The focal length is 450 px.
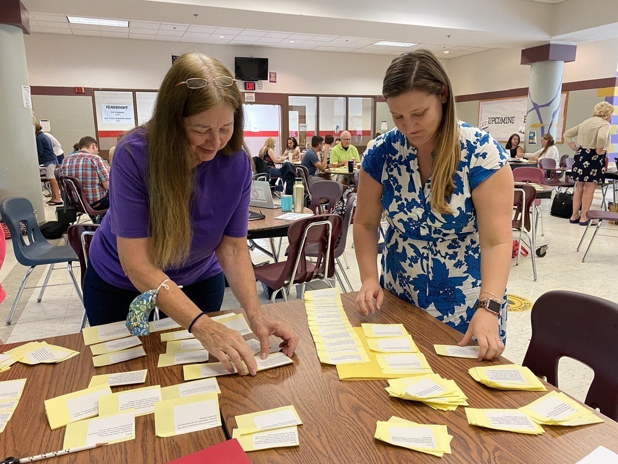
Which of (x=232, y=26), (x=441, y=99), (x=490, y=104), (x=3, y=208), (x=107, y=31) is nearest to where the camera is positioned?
(x=441, y=99)

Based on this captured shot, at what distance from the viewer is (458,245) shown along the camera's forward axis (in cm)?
146

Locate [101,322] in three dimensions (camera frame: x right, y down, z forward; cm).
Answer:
(-74, 32, 161)

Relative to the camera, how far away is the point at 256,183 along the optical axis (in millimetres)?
4152

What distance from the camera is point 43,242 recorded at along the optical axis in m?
3.80

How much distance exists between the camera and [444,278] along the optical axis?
4.86 feet

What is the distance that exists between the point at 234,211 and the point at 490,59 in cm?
1271

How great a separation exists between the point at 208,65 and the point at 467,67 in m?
13.4

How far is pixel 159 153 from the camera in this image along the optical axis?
119cm

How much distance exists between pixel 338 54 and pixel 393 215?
11.7 meters

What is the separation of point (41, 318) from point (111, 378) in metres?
2.88

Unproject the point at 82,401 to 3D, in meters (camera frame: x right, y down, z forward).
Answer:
(-0.50, 0.37, 1.00)

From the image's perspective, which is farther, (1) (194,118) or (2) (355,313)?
(2) (355,313)

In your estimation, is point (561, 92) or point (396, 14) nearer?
point (396, 14)

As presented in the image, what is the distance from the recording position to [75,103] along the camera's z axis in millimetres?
10281

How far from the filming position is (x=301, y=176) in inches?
307

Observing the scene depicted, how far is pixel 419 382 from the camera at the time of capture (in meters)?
1.05

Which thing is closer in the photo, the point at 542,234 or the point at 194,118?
the point at 194,118

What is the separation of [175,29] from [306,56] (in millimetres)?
3743

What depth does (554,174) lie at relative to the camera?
8602mm

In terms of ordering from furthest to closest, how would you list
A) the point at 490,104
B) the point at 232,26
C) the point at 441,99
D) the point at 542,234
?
the point at 490,104, the point at 232,26, the point at 542,234, the point at 441,99

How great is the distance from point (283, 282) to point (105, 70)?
9.57 m

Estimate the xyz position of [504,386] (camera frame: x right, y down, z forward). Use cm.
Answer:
(44, 35, 103)
